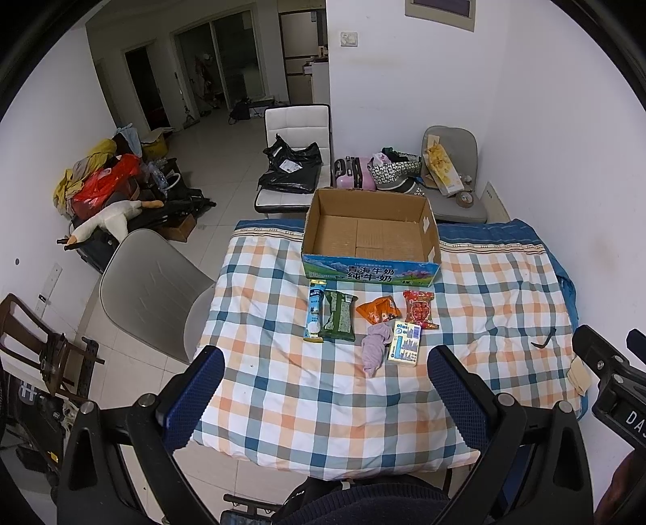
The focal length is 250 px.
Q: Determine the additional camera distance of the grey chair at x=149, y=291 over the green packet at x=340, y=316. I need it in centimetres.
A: 17.7
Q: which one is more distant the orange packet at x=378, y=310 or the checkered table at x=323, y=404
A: orange packet
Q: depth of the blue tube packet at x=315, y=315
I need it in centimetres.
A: 56.7
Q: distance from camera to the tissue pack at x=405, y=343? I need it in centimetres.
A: 49.7
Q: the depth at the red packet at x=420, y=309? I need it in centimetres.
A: 56.0
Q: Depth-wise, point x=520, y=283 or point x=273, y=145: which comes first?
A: point x=520, y=283
